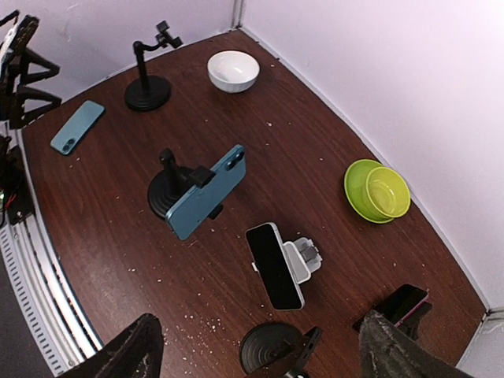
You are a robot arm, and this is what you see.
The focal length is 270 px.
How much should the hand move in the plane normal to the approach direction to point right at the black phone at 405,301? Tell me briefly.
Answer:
You'd move 27.0 centimetres right and 26.7 centimetres down.
